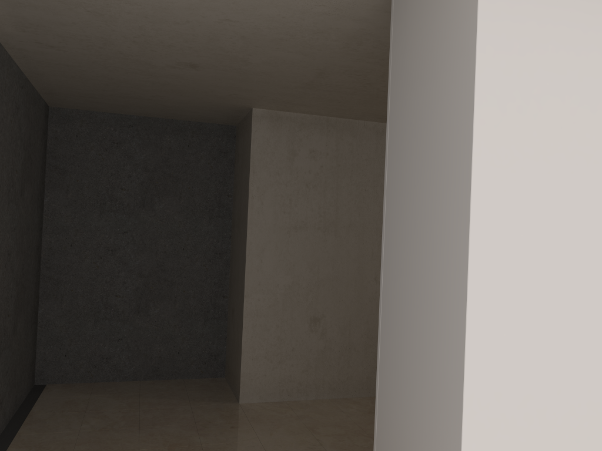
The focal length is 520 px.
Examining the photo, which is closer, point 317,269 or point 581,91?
point 581,91

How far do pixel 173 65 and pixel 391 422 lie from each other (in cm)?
254

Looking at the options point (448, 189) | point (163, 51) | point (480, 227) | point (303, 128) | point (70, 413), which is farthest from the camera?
point (303, 128)

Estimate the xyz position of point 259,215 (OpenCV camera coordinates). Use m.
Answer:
(-0.35, -0.08, 4.43)

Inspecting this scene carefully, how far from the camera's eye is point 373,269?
4.74 metres

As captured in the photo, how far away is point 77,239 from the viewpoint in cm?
476

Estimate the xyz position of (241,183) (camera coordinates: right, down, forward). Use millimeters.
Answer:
(-538, -382, 4743)

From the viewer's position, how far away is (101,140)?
4.82 m

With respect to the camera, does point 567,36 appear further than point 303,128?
No

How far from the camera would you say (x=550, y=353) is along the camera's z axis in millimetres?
1663

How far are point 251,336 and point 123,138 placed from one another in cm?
220

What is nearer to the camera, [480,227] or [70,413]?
[480,227]

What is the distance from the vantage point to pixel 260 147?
4.44 m

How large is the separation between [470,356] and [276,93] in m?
2.82

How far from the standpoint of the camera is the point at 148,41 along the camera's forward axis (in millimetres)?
2966

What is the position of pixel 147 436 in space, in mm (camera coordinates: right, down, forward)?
(-1062, 1459, 3600)

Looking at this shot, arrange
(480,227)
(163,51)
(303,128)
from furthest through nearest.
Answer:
(303,128)
(163,51)
(480,227)

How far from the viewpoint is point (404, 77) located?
79.8 inches

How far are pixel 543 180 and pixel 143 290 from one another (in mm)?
4039

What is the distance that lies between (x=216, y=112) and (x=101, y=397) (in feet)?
8.65

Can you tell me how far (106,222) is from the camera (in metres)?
4.83

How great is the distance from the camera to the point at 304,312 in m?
4.55

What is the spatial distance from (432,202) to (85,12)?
1.98m
